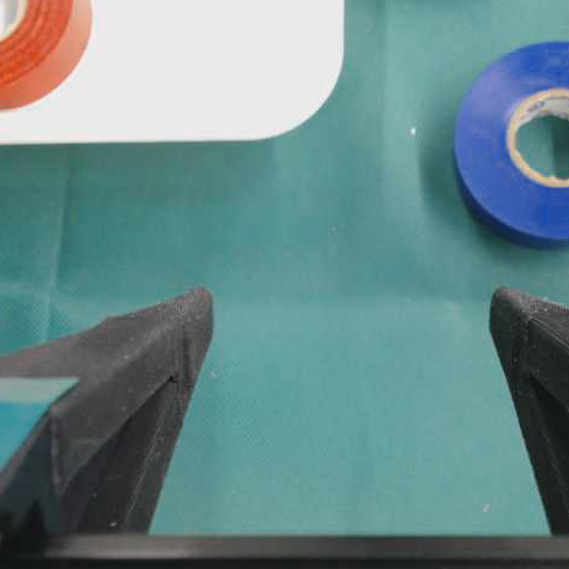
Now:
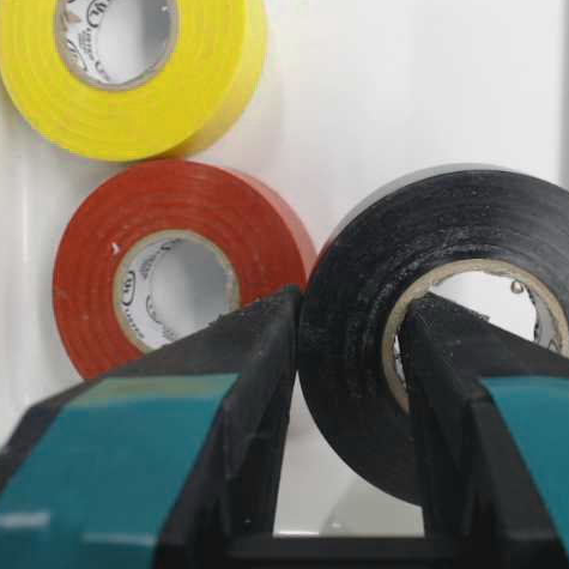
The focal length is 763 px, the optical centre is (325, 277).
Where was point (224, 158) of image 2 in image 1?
out of view
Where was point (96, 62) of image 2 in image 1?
out of view
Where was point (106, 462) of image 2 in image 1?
on the gripper
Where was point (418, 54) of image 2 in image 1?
out of view
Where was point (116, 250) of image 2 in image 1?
out of view
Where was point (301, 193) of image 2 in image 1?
out of view
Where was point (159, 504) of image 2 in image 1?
on the gripper
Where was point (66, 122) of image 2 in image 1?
out of view
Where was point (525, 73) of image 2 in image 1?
out of view
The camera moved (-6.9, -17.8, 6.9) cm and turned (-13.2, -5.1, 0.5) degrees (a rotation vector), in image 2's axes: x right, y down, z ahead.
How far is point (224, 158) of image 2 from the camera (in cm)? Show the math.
Same point in image 1: out of view, so can't triangulate
Depth ≈ 22.3 cm
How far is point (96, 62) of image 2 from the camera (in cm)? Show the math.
Same point in image 1: out of view, so can't triangulate
Depth ≈ 22.0 cm
